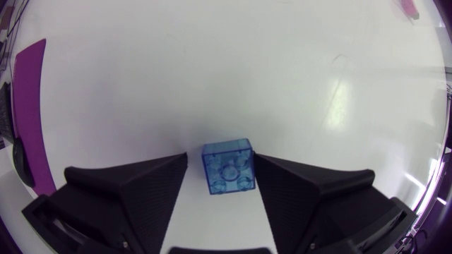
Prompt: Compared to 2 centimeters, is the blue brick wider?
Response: yes

